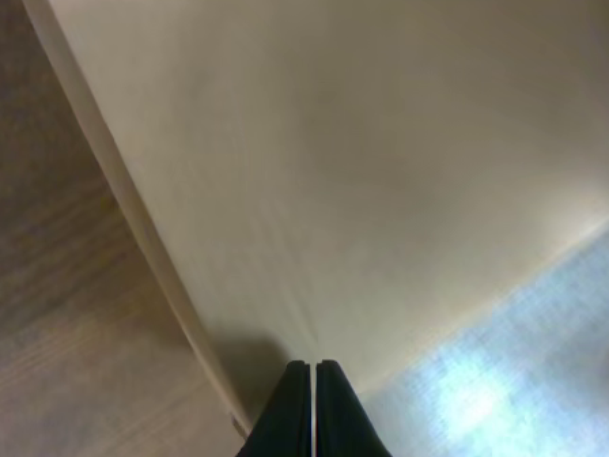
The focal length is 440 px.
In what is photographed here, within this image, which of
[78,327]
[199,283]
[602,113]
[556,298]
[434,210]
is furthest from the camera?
[556,298]

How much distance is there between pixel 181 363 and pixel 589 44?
210 mm

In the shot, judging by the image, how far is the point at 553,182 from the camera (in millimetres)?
150

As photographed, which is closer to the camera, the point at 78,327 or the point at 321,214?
the point at 321,214

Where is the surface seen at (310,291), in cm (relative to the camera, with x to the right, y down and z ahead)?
(0.2, 1.7, 12.2)

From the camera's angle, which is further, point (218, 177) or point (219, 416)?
point (219, 416)

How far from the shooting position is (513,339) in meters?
0.262

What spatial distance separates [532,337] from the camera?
267 mm

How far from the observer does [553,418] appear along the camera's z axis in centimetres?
27.0

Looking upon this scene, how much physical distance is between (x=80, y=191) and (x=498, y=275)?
0.165 m

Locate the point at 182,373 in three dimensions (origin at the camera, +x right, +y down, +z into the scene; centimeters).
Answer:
(-5.3, 6.4, 19.6)

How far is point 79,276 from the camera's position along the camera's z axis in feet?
0.604

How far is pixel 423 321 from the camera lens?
5.08 inches

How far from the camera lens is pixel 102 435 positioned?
0.184 meters

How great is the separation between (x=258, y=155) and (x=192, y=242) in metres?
0.031

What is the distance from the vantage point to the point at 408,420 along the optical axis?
0.766ft

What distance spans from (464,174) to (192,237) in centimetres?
8.8

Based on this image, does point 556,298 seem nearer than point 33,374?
No

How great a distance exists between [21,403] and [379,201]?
0.521 ft

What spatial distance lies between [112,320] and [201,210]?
0.097 meters

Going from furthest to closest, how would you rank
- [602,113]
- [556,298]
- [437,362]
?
[556,298] > [437,362] > [602,113]

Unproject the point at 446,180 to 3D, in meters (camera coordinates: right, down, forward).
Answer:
(0.046, -0.016, 0.141)

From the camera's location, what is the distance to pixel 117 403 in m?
0.186
